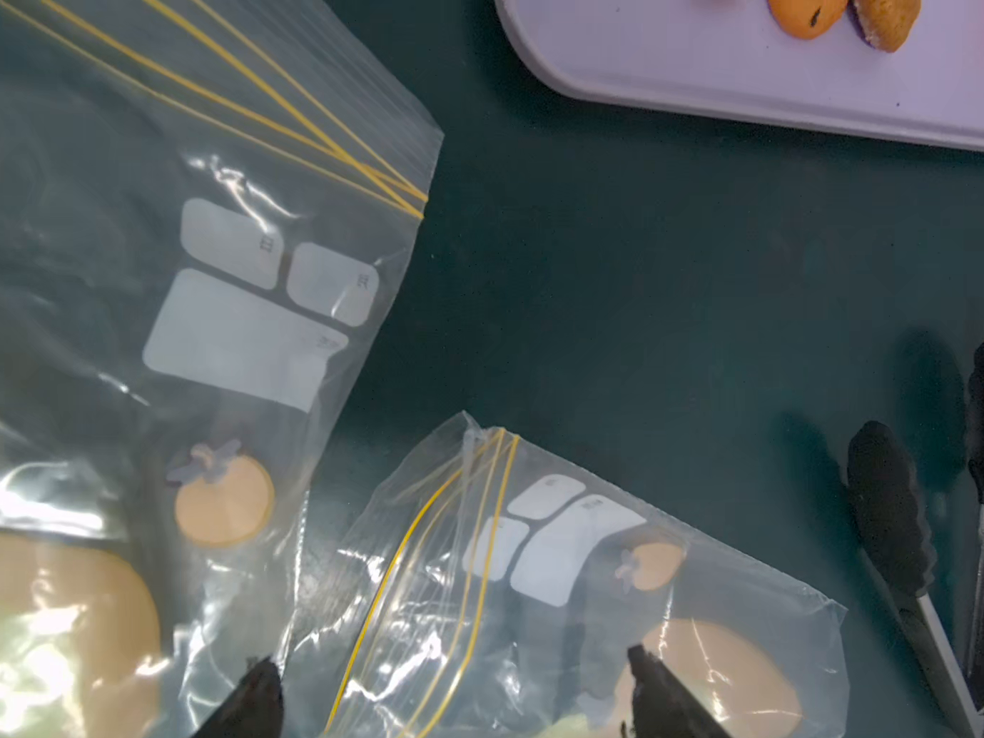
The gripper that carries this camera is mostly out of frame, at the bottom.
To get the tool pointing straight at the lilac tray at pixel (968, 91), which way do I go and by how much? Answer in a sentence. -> Getting the TCP in line with the lilac tray at pixel (968, 91) takes 9.1 in to the right and 4.5 in up.
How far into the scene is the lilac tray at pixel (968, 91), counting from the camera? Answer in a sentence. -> The lilac tray at pixel (968, 91) appears at a camera distance of 8.6 in.
